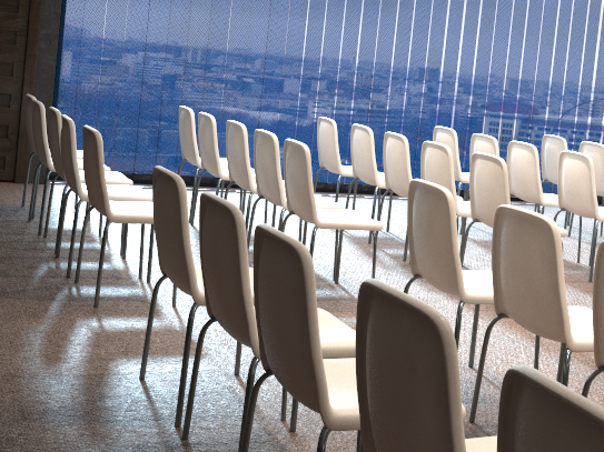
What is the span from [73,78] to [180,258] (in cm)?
587

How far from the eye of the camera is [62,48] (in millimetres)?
8901

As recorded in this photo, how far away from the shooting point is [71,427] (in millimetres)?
3511

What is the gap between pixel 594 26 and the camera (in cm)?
1115

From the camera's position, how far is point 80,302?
510cm

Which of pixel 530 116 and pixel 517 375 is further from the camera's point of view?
pixel 530 116

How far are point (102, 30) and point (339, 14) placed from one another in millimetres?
2457

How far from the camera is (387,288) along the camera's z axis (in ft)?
6.79

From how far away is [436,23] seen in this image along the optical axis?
10.3 m

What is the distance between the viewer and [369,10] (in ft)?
32.9

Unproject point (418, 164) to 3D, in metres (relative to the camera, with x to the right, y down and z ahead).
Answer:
(1.27, -0.67, 10.58)

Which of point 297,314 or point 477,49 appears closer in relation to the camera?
point 297,314

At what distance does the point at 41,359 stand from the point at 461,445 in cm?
264

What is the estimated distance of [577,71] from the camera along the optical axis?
1118 cm

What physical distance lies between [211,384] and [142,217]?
1304mm

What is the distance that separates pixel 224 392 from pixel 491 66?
7.51 metres

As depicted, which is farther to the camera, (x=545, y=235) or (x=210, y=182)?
(x=210, y=182)

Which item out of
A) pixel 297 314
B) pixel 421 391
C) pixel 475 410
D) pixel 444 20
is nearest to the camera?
pixel 421 391

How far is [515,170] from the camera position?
769 centimetres

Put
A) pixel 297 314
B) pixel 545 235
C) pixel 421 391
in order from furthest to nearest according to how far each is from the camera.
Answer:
pixel 545 235 > pixel 297 314 > pixel 421 391

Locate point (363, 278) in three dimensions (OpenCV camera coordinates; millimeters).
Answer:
(394, 328, 6374)

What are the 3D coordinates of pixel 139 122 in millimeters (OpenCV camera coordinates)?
(-1562, -996, 9318)

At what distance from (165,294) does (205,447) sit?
2050 mm
